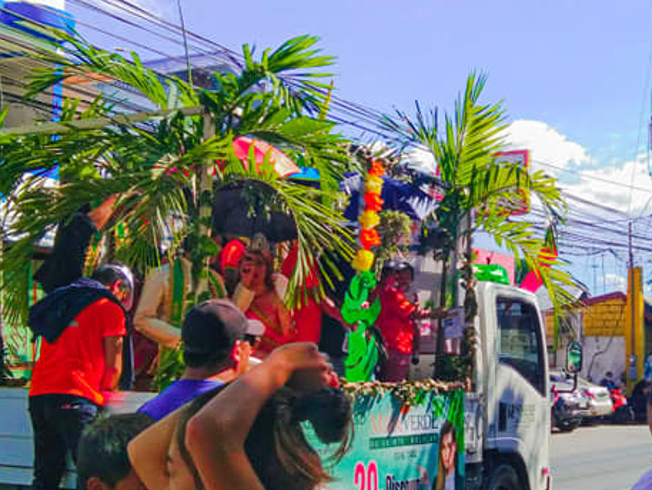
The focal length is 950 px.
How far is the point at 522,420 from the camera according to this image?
8021 mm

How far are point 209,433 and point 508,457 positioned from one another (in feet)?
20.1

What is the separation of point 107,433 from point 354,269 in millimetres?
4431

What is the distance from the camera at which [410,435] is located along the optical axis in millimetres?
6409

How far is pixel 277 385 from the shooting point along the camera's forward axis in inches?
88.1

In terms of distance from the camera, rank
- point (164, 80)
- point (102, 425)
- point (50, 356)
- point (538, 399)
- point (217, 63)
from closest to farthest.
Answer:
1. point (102, 425)
2. point (50, 356)
3. point (164, 80)
4. point (538, 399)
5. point (217, 63)

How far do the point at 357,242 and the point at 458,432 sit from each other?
161 cm

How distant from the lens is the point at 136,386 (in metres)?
6.89

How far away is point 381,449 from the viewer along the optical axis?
6079 mm

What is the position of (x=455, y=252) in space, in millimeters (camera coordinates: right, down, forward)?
(1024, 56, 7419)

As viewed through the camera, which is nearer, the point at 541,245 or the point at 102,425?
the point at 102,425

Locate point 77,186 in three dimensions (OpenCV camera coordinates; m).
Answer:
(-1.53, -0.36, 6.16)

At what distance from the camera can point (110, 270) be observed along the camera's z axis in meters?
5.39

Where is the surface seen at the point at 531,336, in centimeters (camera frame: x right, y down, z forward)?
(181, 80, 822)

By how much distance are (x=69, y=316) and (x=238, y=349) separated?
205 cm

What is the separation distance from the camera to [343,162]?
6.64 metres

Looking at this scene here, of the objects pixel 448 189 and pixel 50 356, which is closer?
pixel 50 356

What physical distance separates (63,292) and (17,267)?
94.2 inches

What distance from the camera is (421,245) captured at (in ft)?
25.0

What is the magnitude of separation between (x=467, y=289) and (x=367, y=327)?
103cm

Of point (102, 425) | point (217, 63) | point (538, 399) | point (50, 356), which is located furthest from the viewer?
point (217, 63)

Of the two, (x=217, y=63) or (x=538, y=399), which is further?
(x=217, y=63)

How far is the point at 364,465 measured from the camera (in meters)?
5.88
